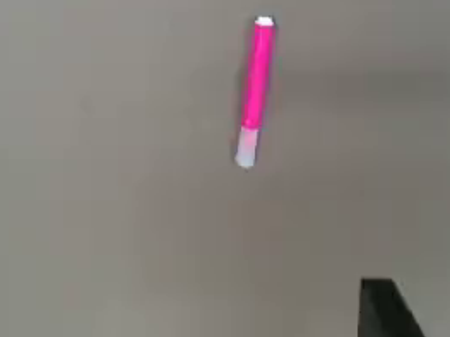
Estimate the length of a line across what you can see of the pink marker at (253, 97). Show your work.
Physical size ~ 13.3 cm
Opposite edges: (243, 166), (266, 17)
Size in the image = sqrt((266 - 243)**2 + (166 - 17)**2) = 151 px
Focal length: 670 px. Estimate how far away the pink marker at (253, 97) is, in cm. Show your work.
Depth = focal length * physical size / size in the image = 670 * 13.3 / 151 = 59.0 cm
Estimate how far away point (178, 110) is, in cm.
58.5
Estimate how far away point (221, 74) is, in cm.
57.7
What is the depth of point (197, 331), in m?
0.638
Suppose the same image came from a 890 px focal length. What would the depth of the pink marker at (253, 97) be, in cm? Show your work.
Depth = focal length * physical size / size in the image = 890 * 13.3 / 151 = 78.4 cm
